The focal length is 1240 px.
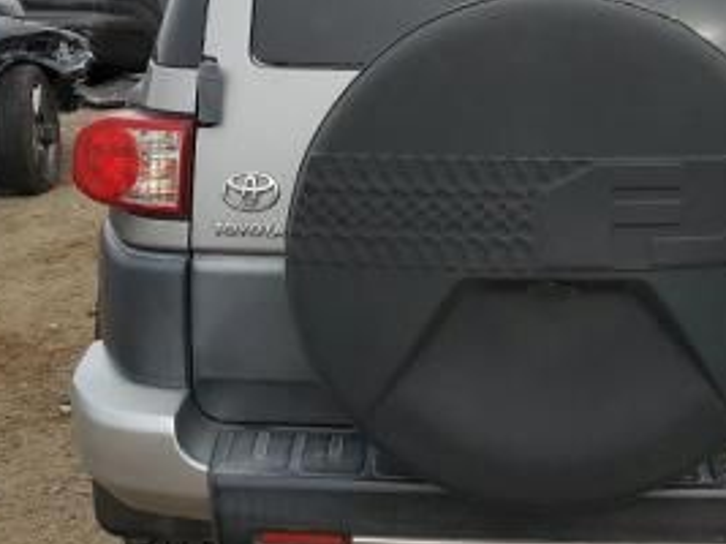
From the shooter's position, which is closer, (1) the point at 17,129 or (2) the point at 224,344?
(2) the point at 224,344

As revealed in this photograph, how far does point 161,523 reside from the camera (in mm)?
2497

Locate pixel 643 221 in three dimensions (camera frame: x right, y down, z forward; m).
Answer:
(0.45, -0.08, 1.97)

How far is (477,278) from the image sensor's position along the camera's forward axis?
2024mm

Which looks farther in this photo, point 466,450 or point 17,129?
point 17,129

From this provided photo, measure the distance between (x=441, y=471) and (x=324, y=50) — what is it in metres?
0.82

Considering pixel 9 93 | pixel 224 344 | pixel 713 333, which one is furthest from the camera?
pixel 9 93

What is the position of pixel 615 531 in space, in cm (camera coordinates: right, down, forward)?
(46, 47, 225)

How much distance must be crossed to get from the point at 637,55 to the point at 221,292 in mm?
917

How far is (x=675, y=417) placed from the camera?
79.9 inches

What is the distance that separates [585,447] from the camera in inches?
80.7

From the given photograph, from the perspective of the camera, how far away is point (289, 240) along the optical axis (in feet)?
6.95

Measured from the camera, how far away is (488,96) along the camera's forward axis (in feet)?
6.57

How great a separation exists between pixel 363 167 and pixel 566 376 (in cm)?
48

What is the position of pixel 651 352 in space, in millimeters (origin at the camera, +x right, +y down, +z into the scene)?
(474, 133, 2019)

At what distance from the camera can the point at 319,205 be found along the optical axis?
2.08 meters

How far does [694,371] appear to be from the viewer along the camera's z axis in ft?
6.62

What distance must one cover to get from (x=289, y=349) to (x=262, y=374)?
76 millimetres

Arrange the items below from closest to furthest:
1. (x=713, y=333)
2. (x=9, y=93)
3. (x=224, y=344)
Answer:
1. (x=713, y=333)
2. (x=224, y=344)
3. (x=9, y=93)

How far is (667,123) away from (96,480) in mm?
1318

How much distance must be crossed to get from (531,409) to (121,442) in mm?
816

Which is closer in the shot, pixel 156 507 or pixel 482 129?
pixel 482 129

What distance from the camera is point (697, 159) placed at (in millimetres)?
1967
